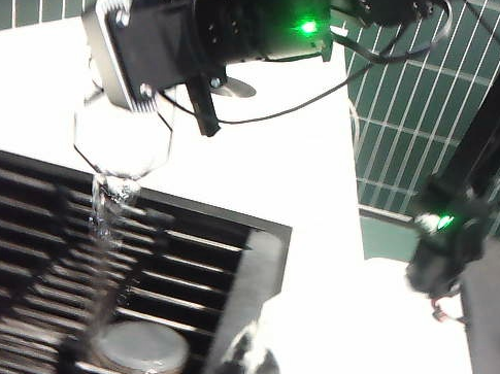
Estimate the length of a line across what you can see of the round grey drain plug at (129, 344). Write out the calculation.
Real span ≈ 8.1 cm
Edge pixels: (96, 336), (186, 360)
Apparent span = √((186 − 96)² + (360 − 336)²) = 93 px
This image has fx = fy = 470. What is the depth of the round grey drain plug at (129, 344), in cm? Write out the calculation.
Distance = focal length × real span / apparent span = 470 × 8.1 / 93 = 40.9 cm
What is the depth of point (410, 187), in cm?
228.4
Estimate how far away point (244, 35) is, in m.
0.347
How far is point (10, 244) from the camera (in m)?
0.498
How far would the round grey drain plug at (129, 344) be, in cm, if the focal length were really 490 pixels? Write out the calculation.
Distance = focal length × real span / apparent span = 490 × 8.1 / 93 = 42.7 cm
